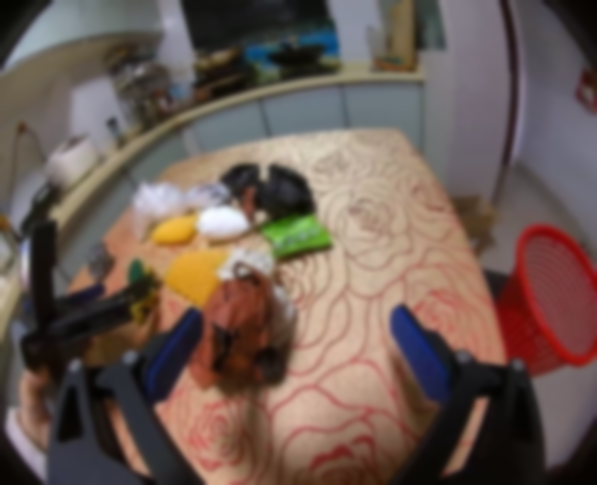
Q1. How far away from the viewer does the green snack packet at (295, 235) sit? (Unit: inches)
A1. Approximately 8.6 in.

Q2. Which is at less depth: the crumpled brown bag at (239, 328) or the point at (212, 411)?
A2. The crumpled brown bag at (239, 328), it seems.

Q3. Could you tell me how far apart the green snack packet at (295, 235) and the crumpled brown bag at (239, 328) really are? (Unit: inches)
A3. Close to 4.8 in.

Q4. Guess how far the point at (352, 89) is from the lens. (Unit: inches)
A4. Close to 31.5 in.

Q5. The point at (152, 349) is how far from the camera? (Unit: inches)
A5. The depth is 2.7 in.

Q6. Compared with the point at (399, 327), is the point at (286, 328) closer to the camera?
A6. No.

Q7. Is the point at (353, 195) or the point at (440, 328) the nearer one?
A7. The point at (440, 328), by the look of it.

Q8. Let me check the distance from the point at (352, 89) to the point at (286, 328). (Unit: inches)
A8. They're about 39.3 in apart.

